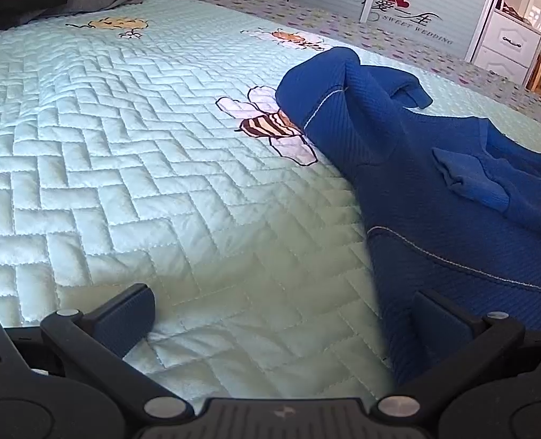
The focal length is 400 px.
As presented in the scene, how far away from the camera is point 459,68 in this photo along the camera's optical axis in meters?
1.052

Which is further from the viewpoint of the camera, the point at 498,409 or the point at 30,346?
the point at 30,346

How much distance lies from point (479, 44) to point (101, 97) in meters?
2.414

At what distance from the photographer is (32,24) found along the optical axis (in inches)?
15.59

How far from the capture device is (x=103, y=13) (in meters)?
0.520

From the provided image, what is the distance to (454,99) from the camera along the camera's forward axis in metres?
0.577

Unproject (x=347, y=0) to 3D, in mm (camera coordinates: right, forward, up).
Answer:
(447, 2052, 1281)

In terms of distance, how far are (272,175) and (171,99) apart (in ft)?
0.395

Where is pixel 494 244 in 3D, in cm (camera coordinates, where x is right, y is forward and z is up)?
(14.0, 22.1, -1.7)

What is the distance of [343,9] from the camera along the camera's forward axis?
2.084 metres

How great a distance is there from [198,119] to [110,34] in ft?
0.871

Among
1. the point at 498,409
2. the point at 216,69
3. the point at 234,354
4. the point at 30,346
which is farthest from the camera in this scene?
the point at 216,69

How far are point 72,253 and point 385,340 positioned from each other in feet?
0.425

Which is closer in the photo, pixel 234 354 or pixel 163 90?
pixel 234 354

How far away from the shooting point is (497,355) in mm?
71

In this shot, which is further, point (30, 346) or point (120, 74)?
point (120, 74)

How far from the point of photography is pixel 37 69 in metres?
0.290

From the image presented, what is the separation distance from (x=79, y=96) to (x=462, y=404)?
288 millimetres

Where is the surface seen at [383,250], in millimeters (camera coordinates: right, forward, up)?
(55, 188, -16)

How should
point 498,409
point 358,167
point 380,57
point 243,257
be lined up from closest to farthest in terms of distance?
point 498,409 → point 243,257 → point 358,167 → point 380,57

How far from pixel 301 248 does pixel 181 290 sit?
0.063m

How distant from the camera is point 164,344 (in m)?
0.129

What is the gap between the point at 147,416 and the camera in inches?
2.34
